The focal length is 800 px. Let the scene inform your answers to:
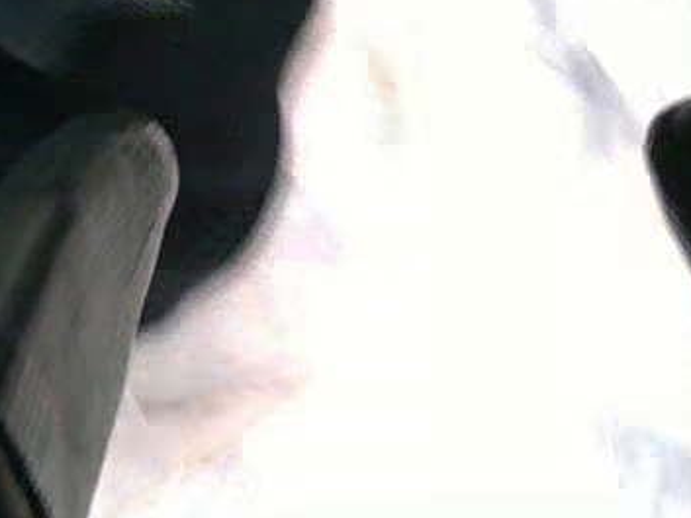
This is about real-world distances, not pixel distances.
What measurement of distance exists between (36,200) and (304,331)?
2.251ft

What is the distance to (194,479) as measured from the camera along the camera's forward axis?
2.359 ft

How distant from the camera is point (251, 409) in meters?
0.74

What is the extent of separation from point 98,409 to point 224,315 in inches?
26.83

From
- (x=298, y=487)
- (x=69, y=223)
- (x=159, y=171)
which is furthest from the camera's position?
(x=298, y=487)

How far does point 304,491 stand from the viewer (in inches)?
28.46

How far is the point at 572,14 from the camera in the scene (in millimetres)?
830

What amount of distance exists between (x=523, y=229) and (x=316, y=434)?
27.6 cm

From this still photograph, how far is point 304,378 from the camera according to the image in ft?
2.44

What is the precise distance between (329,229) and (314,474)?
22.4cm

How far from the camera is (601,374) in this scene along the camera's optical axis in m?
0.75

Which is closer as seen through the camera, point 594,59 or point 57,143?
point 57,143

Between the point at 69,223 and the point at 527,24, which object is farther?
the point at 527,24

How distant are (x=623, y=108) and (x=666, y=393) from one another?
11.04 inches

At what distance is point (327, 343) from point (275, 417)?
3.23 inches

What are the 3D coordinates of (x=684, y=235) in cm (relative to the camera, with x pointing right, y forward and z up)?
(4.2, 10.0, 0.3)

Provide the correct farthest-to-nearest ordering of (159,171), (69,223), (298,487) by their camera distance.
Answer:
1. (298,487)
2. (159,171)
3. (69,223)

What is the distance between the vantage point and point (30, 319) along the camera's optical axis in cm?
6.7

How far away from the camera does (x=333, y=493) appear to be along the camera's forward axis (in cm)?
72.4

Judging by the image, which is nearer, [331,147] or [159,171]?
[159,171]

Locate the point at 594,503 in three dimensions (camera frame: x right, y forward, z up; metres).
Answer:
(0.217, 0.732, -0.212)

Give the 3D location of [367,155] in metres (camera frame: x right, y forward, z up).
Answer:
(0.022, 0.792, 0.105)

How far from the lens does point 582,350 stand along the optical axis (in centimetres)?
75.7
